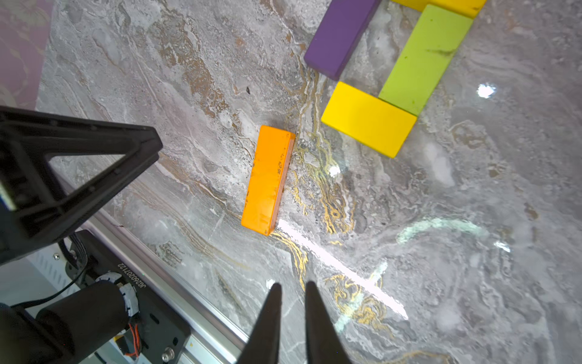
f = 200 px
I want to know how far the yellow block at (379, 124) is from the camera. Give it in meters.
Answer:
~0.146 m.
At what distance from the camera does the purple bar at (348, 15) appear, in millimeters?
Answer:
~145 mm.
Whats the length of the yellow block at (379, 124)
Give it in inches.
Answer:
~2.3 in.
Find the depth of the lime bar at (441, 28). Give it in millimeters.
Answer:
~130 mm.
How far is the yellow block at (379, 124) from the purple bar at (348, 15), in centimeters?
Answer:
~7.5 cm.
